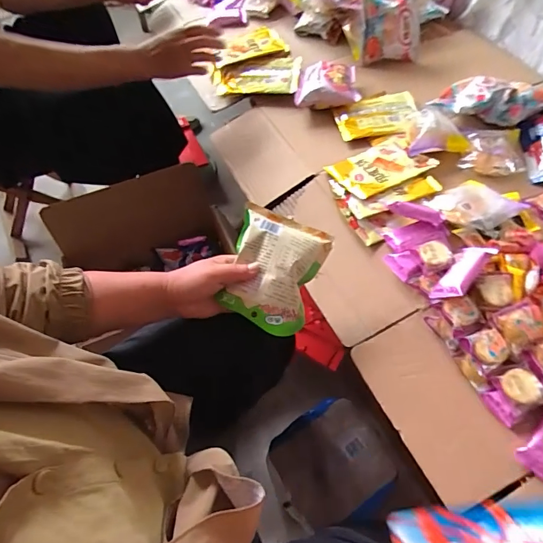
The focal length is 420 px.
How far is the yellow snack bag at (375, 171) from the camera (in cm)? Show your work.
Endpoints: (324, 170), (439, 161)
True span ≈ 19.0 cm
Span in pixels = √((439 - 324)² + (170 - 161)²) = 115 px
Depth = focal length · true span / span in pixels = 420 · 19.0 / 115 = 69.4 cm
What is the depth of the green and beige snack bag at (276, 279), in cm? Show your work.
Endpoints: (293, 220), (255, 325)
True span ≈ 14.6 cm
Span in pixels = √((293 - 255)² + (325 - 220)²) = 112 px
Depth = focal length · true span / span in pixels = 420 · 14.6 / 112 = 54.8 cm
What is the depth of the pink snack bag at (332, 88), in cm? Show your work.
Endpoints: (294, 96), (361, 96)
True span ≈ 12.9 cm
Span in pixels = 361 - 294 = 67 px
Depth = focal length · true span / span in pixels = 420 · 12.9 / 67 = 80.9 cm
